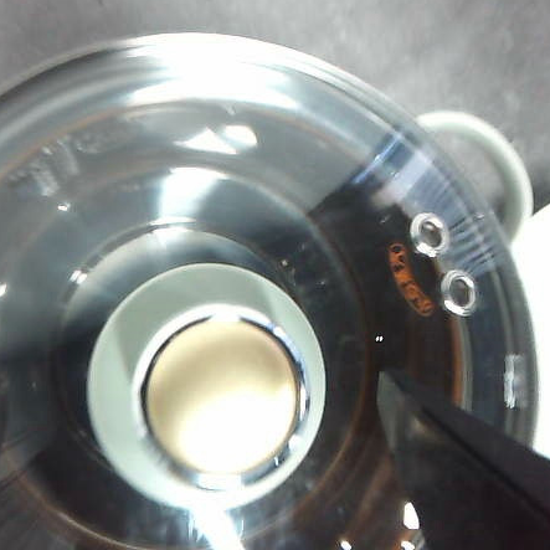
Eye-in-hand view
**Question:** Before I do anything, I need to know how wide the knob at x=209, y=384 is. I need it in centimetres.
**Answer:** roughly 4.0 centimetres

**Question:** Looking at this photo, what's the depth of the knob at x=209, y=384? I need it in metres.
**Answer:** roughly 0.142 metres

